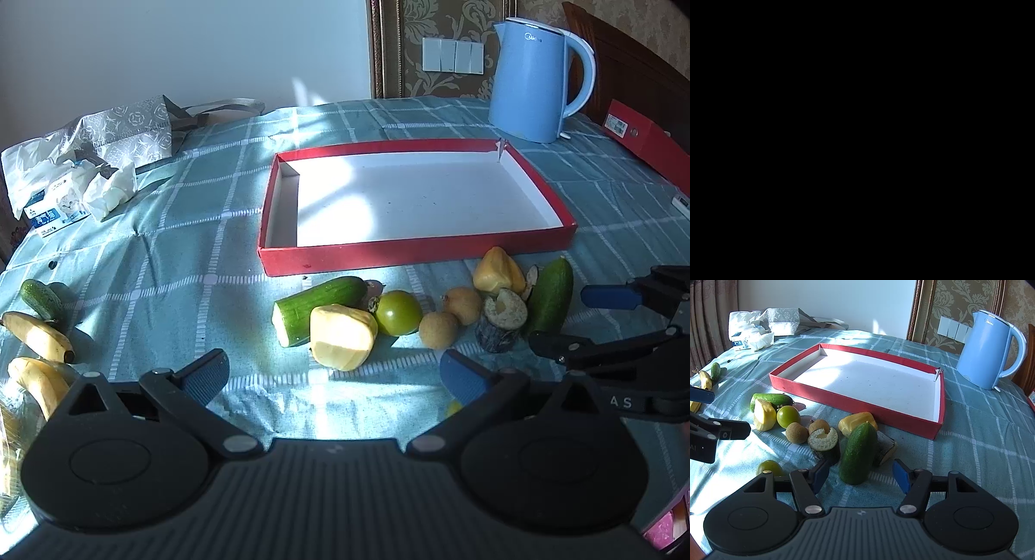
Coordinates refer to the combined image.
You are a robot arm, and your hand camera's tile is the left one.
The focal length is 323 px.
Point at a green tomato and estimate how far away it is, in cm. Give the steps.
Position in the image: (398, 313)
Edge pixels: (386, 292), (406, 334)
Size in pixels = sqrt((406 - 386)^2 + (334 - 292)^2) = 47 px
Actual size: about 3.3 cm
Distance = focal length * actual size / size in pixels = 323 * 3.3 / 47 = 22.7 cm
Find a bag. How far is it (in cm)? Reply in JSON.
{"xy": [136, 134], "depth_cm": 45.7}
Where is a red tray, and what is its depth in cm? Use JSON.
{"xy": [415, 255], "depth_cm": 27.0}
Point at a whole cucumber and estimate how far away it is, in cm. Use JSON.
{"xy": [550, 297], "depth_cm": 18.8}
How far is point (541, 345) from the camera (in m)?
0.174
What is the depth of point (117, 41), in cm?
50.4
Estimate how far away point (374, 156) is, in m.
0.393
